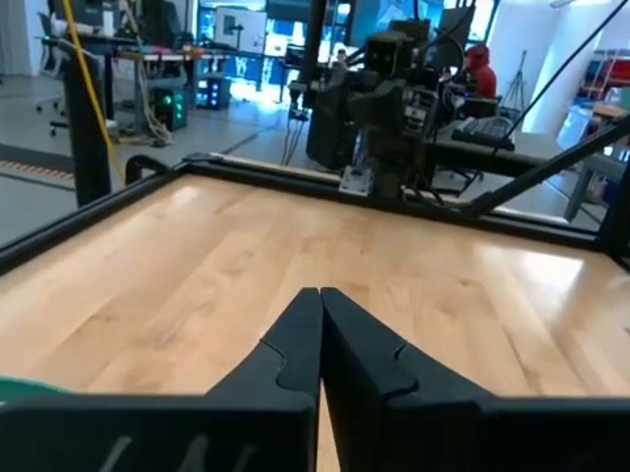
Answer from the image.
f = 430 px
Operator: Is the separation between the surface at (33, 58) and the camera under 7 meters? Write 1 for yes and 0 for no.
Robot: 1
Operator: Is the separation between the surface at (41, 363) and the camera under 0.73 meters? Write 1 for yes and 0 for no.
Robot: 1
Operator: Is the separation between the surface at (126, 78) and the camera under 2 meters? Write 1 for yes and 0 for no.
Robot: 0
